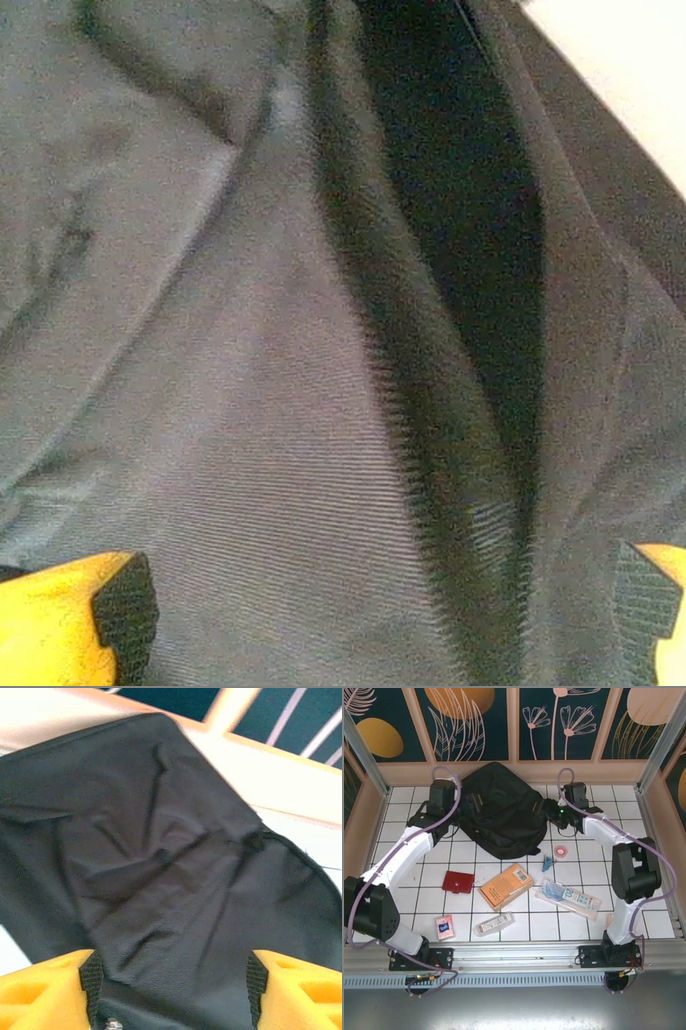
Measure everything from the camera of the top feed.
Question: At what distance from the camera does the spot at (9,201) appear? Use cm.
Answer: 28.9 centimetres.

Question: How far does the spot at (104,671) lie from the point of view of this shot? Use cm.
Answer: 8.0 centimetres.

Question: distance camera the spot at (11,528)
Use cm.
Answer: 26.6 centimetres.

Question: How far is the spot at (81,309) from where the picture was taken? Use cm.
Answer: 25.2 centimetres.

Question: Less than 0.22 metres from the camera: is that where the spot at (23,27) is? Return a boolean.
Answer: False

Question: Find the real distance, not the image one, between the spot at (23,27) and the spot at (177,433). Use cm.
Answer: 19.5 centimetres.

